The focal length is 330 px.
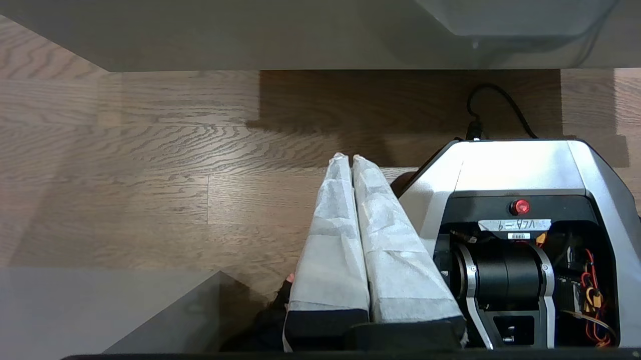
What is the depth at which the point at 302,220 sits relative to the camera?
0.84 metres

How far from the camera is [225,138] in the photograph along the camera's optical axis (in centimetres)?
85.7

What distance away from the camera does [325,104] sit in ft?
2.81

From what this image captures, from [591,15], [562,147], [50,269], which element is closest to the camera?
[591,15]

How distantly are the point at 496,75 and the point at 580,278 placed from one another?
0.52 m

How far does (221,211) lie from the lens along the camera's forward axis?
84.5cm

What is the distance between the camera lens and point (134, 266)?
2.749ft

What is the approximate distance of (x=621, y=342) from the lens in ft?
1.82

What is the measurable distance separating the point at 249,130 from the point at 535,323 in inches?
30.04

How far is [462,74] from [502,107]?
133 mm

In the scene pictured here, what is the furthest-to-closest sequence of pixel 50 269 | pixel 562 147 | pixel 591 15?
pixel 50 269, pixel 562 147, pixel 591 15

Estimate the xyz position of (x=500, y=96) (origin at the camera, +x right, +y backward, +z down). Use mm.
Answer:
(472, -844, -229)

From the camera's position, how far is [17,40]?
0.88 metres

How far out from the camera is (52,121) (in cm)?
86.6

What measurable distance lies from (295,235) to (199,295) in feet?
0.87

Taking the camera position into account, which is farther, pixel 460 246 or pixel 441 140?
pixel 441 140

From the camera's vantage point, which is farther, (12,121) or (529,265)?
(12,121)

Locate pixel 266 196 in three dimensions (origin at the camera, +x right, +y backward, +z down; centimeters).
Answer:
(-14.3, -84.5, 3.2)

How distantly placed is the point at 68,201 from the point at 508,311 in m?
1.08

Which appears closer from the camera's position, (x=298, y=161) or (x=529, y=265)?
(x=529, y=265)

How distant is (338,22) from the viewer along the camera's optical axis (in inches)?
14.43

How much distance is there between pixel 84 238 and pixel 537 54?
1064 millimetres

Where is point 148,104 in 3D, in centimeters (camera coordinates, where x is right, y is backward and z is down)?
(-46.5, -86.7, -21.4)
